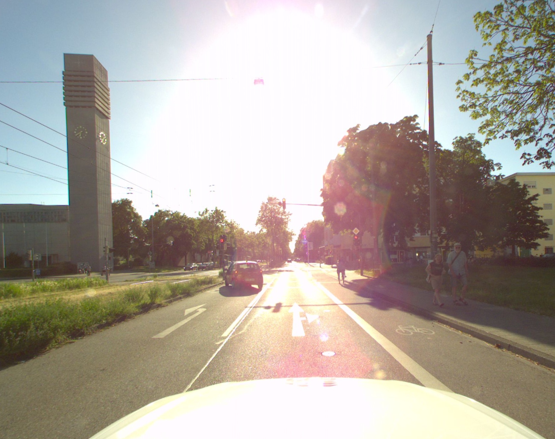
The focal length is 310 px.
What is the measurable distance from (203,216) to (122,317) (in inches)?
2201

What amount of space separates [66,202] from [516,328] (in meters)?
70.5

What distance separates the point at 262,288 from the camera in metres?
16.3

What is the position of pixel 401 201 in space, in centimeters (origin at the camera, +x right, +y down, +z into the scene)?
(930, -130, 2256)

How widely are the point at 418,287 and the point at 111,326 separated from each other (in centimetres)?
1171

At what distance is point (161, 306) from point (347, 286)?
9.59m

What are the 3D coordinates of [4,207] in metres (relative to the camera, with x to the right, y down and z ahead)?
(-59.57, -2.06, 75.76)

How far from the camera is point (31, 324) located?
5760 mm

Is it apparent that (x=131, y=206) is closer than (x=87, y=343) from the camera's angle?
No

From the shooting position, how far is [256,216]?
6374 cm

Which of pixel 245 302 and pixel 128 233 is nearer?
pixel 245 302

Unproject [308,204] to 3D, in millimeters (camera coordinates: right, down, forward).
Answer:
(2556, -1145, 24414)

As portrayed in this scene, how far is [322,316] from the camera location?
317 inches

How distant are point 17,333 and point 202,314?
424 cm

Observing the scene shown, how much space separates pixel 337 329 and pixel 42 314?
5748 mm

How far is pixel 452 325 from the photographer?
635 centimetres

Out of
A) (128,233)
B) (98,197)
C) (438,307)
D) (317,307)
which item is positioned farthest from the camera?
(128,233)

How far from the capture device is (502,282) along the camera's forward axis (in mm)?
12591

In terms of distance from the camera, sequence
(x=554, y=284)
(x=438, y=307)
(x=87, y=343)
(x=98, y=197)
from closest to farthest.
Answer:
(x=87, y=343) < (x=438, y=307) < (x=554, y=284) < (x=98, y=197)

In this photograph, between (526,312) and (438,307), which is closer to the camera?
(526,312)

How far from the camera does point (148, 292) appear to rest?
10709 mm

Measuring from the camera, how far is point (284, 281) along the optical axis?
2118cm

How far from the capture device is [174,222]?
81.7 m
